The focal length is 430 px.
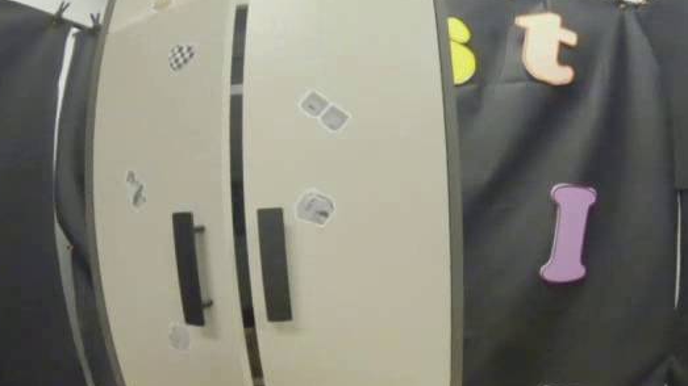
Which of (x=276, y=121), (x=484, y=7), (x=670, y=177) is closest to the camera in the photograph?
(x=276, y=121)

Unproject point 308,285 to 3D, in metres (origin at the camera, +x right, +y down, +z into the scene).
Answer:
(-0.043, 0.123, 0.482)

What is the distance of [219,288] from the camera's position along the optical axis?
47.5 cm

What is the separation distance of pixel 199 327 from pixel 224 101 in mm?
316

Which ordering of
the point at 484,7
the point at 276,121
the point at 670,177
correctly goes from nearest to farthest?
the point at 276,121
the point at 670,177
the point at 484,7

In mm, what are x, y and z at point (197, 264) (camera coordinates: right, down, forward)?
(-178, 94, 478)

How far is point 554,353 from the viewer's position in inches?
37.63

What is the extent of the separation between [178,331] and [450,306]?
0.355 metres

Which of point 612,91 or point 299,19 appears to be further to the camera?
point 612,91

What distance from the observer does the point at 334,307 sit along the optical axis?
485mm

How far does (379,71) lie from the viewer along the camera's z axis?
0.502 meters

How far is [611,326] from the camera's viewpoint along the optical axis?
92.3 centimetres

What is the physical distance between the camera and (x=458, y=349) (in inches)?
19.82

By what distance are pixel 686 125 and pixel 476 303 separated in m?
0.821

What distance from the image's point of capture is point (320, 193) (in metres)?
0.486

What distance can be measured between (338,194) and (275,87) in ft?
0.546

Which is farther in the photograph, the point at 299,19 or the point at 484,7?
the point at 484,7

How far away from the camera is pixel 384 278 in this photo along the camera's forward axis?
1.621 ft

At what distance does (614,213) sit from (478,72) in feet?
1.872

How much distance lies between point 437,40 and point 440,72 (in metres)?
0.056

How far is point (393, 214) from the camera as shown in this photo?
0.498 m

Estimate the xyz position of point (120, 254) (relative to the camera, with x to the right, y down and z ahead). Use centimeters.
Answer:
(-29.9, 8.2, 49.5)

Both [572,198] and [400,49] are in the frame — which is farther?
[572,198]
